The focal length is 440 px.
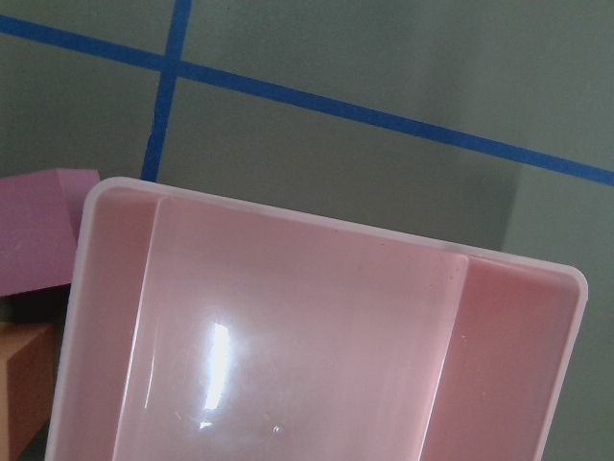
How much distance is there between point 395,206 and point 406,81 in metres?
0.085

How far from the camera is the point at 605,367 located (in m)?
0.350

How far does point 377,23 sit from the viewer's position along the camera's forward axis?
292mm

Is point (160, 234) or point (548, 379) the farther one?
point (160, 234)

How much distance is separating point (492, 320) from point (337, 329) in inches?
3.99

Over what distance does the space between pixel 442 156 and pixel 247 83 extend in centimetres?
14.2

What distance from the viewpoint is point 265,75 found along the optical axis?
28.7cm

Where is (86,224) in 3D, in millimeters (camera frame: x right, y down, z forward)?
(-93, -2, 187)

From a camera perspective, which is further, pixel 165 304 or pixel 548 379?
pixel 165 304

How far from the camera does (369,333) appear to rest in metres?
0.311

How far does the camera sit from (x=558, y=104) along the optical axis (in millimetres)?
315

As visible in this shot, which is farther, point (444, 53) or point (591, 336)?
point (591, 336)

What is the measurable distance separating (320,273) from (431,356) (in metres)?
0.103

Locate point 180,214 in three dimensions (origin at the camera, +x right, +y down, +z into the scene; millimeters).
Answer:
(-82, -9, 286)

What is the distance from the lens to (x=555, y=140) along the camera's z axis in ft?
1.045

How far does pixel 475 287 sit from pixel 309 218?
161mm

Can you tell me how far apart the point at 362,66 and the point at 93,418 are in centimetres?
26.7

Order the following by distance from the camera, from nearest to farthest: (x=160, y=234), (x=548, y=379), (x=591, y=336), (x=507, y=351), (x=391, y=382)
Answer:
(x=548, y=379) < (x=507, y=351) < (x=160, y=234) < (x=391, y=382) < (x=591, y=336)

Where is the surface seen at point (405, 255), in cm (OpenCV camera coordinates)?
(6.8, 1.9, 30.8)

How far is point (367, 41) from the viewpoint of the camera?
29.3 cm

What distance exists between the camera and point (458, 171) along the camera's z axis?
0.312m

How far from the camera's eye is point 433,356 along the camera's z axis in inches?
12.58

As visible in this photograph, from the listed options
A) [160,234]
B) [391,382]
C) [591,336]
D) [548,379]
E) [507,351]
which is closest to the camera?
[548,379]
